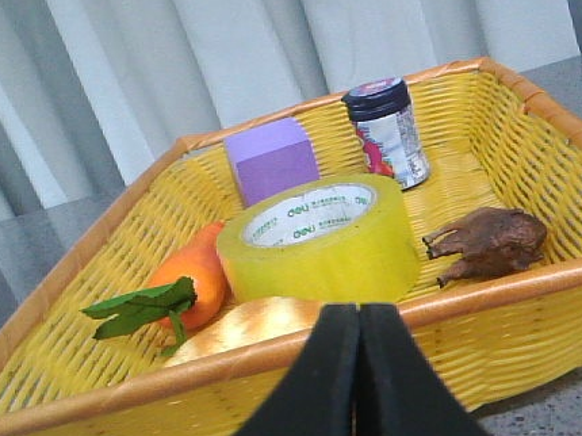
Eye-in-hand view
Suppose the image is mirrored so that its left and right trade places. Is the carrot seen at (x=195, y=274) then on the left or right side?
Right.
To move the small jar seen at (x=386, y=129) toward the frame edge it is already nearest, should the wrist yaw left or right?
Left.
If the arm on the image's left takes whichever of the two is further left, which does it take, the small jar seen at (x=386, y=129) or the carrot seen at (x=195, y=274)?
The carrot.
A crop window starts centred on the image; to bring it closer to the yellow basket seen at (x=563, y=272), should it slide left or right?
Right.
